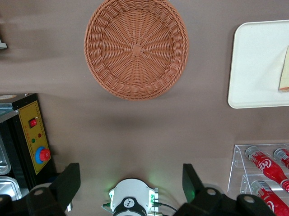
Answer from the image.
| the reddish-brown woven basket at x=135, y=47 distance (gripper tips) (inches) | 17.0 |
